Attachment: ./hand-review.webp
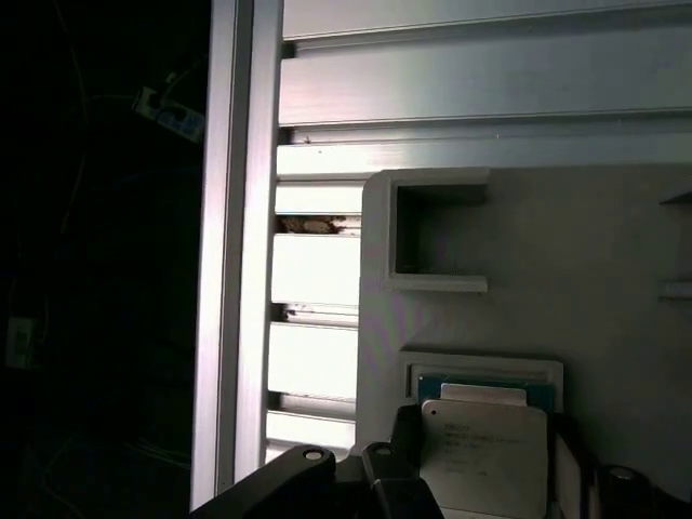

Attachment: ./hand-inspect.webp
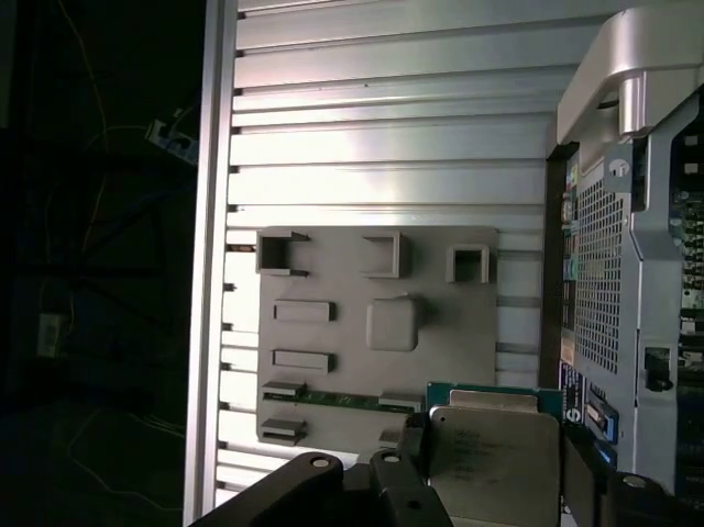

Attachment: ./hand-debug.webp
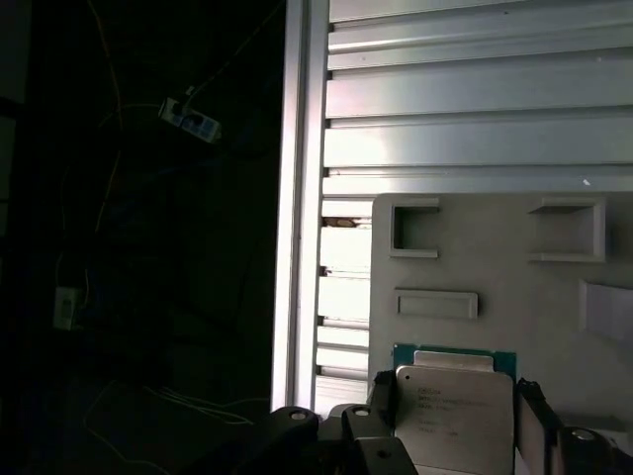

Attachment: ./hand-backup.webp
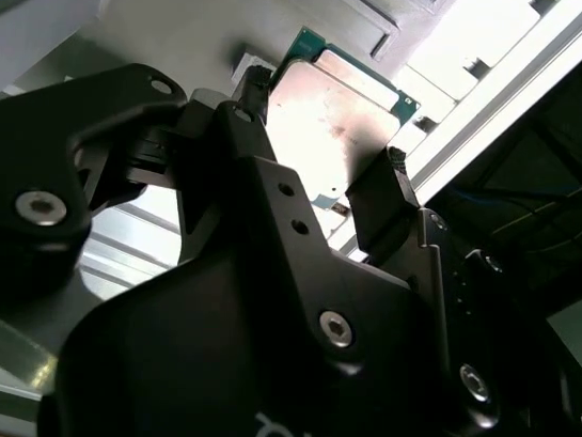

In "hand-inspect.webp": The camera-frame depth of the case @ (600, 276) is 251 mm.
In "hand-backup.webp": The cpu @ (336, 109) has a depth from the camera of 148 mm.
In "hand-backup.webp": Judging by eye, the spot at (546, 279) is 1542 mm from the camera.
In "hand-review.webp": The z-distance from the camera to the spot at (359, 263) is 181 mm.
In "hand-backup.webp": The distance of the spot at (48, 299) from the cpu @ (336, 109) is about 111 mm.
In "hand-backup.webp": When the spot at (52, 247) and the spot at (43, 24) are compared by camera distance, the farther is the spot at (43, 24).
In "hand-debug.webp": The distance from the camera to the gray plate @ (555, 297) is 260 mm.
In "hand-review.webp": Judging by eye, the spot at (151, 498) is 1085 mm from the camera.
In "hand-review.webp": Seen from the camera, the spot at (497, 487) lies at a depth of 130 mm.
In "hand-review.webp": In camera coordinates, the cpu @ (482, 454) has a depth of 132 mm.
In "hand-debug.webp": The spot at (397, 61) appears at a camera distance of 300 mm.
